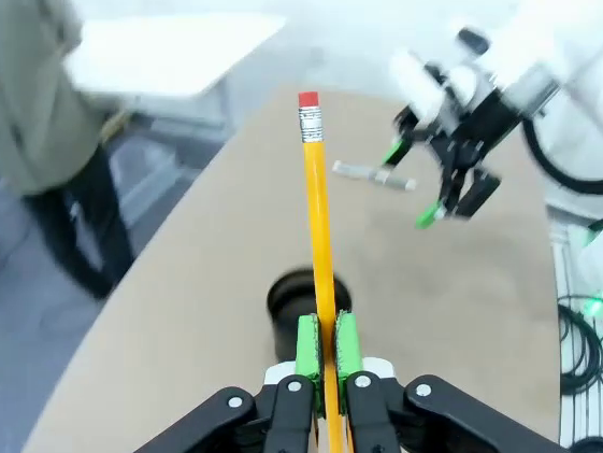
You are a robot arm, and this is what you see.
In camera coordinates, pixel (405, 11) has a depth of 1.41 m.
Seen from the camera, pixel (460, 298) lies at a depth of 0.47 m.
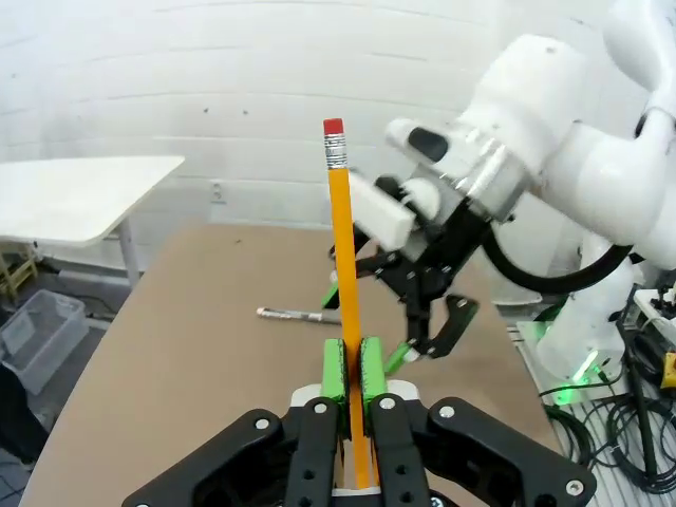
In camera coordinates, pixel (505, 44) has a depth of 1.29 m.
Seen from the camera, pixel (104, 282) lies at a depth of 1.87 m.
